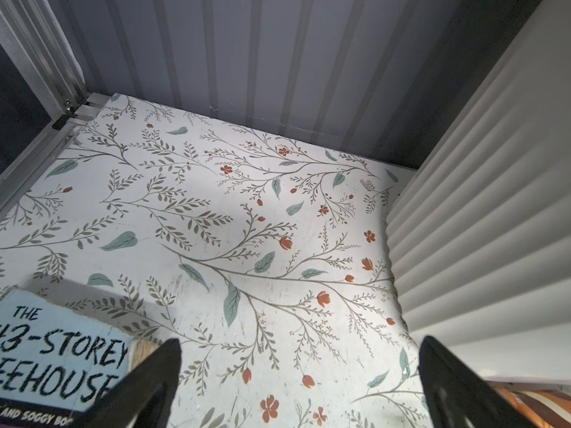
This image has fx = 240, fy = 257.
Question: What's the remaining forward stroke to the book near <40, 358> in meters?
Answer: ~0.051 metres

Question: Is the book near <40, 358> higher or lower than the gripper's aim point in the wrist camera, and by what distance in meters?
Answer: down: 0.076 metres

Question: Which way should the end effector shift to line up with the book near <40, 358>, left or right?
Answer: left

